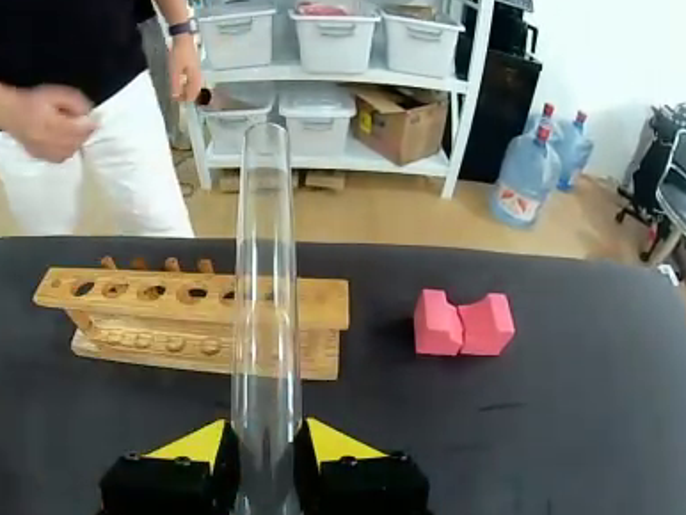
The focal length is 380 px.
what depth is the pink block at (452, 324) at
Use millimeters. 304 millimeters
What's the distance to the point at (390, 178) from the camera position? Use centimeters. 179.8 centimeters
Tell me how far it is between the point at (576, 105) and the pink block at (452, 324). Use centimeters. 222.1 centimeters
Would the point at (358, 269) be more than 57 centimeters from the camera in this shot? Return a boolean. false
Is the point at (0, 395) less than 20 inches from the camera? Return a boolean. true
